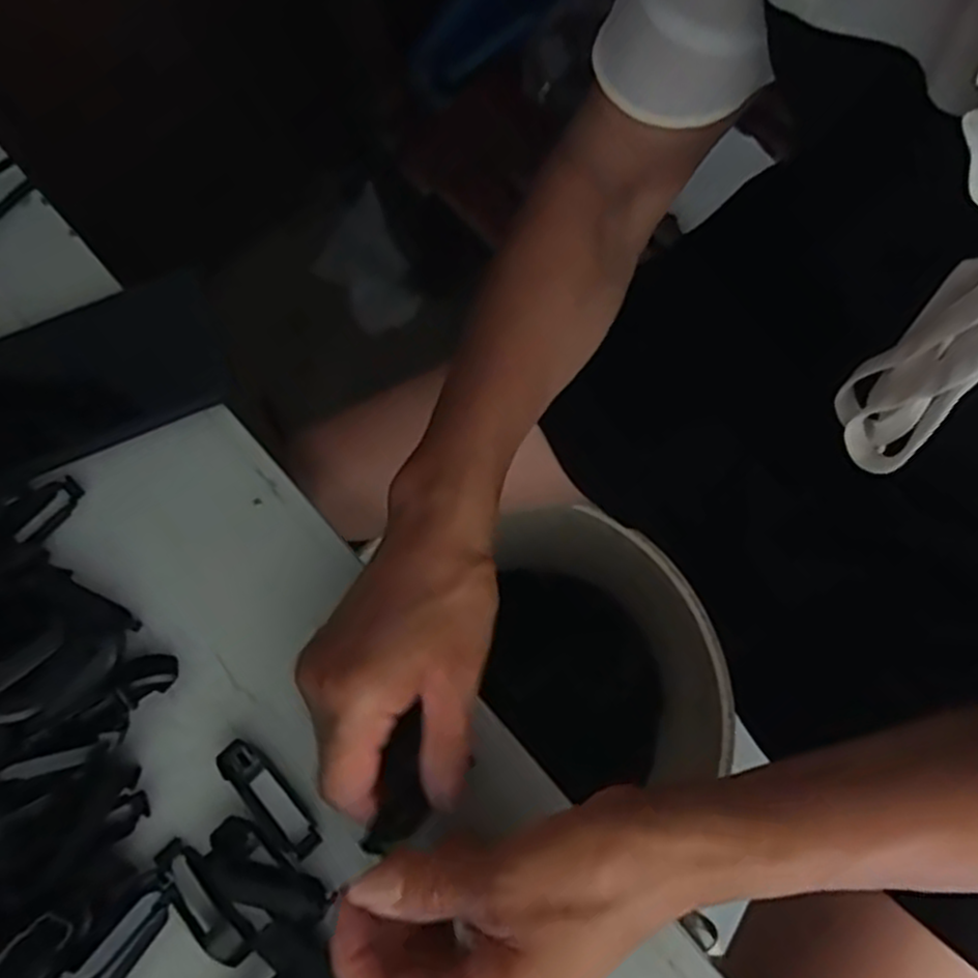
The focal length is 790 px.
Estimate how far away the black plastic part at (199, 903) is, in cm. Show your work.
Endpoints: (162, 849), (244, 959)
Actual span ≈ 5.7 cm
Apparent span = √((244 − 162)² + (959 − 849)²) = 137 px
Depth = focal length × actual span / apparent span = 790 × 5.7 / 137 = 32.9 cm
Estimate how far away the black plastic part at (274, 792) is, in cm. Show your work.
Endpoints: (229, 744), (310, 853)
Actual span ≈ 5.8 cm
Apparent span = √((310 − 229)² + (853 − 744)²) = 136 px
Depth = focal length × actual span / apparent span = 790 × 5.8 / 136 = 33.7 cm
